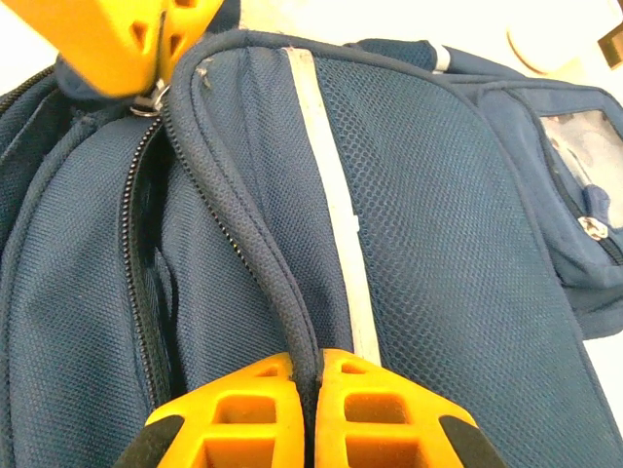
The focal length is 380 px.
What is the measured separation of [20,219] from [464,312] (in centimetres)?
13.2

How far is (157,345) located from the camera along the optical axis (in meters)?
0.100

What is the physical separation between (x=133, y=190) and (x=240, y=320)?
0.152ft

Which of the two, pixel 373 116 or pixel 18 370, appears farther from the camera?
pixel 373 116

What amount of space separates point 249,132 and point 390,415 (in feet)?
0.255

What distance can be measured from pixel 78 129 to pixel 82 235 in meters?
0.038

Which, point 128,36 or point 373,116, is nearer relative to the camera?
point 128,36

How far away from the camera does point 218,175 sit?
8.2 centimetres

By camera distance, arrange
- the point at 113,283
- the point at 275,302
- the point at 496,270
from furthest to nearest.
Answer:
the point at 496,270 → the point at 113,283 → the point at 275,302

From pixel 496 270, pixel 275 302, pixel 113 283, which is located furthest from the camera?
pixel 496 270

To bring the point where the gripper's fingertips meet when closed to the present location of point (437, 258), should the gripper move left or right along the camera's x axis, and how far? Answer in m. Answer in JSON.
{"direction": "right", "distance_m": 0.039}

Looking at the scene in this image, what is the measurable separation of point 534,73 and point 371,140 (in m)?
0.405

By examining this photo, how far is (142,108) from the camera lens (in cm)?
11.6

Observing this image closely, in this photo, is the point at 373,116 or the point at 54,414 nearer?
the point at 54,414

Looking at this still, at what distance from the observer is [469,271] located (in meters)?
0.125

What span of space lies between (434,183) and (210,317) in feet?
0.273

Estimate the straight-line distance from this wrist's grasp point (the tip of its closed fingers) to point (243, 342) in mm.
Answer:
20

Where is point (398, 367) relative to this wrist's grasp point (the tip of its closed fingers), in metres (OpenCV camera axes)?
(0.024, 0.003, 0.010)

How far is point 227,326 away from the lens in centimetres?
10.2

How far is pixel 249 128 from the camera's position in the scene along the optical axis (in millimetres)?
106

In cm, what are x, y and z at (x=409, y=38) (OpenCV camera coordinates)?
(8.9, -17.1, 33.8)

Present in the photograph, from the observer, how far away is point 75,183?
4.35 inches

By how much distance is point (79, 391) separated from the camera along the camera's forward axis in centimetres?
9.6

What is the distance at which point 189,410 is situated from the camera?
65 millimetres

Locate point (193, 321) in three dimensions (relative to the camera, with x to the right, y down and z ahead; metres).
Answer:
(-0.031, 0.024, 0.102)

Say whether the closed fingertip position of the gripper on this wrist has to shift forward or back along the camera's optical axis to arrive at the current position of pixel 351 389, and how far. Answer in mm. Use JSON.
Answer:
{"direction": "back", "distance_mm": 22}

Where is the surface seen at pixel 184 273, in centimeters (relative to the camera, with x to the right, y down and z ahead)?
(-3.4, 1.1, 10.5)
